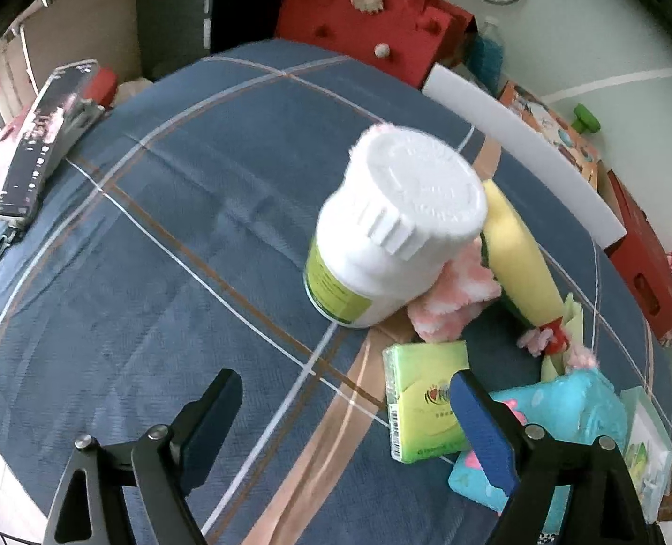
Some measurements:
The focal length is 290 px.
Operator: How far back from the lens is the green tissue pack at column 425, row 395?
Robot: around 131 mm
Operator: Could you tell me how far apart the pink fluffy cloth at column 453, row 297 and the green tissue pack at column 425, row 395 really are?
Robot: around 54 mm
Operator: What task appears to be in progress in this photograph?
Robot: Picking up tabletop objects
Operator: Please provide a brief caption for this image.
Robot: Gripper above a cluttered table
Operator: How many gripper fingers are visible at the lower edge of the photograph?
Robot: Two
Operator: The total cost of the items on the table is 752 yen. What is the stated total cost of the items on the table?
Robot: The stated total cost is 752 yen.
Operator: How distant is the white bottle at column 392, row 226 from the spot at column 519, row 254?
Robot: around 92 mm
